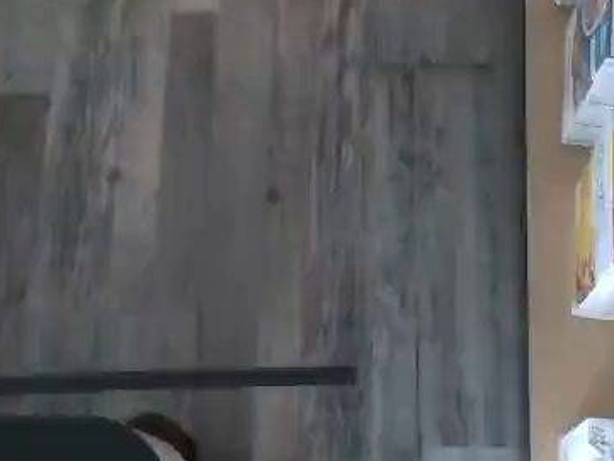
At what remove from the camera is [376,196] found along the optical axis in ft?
3.553

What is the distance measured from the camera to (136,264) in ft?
3.614

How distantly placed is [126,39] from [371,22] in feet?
0.902

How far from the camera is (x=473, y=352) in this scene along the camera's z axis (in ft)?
3.381

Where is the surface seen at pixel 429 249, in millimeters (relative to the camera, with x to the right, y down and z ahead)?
(128, 20, 1062)

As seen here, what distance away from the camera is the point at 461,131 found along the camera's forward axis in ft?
3.573

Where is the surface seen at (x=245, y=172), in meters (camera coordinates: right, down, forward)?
(-0.066, -0.062, 1.109)

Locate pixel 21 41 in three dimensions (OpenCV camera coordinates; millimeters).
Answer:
(-319, -212, 1182)

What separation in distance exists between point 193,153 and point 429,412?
375mm

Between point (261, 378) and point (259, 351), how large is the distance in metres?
0.028

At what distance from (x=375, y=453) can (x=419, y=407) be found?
2.48 inches

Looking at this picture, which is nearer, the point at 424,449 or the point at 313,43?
the point at 424,449

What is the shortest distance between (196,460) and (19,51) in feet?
1.633

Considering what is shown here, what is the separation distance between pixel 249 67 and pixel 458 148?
25.0 centimetres

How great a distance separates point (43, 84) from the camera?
1166 mm

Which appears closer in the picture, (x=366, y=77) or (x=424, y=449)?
(x=424, y=449)

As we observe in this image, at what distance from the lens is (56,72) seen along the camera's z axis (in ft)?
3.830

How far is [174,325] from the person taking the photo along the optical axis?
108.0cm

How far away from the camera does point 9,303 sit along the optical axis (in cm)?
111.0

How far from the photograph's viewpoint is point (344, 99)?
111.5 cm
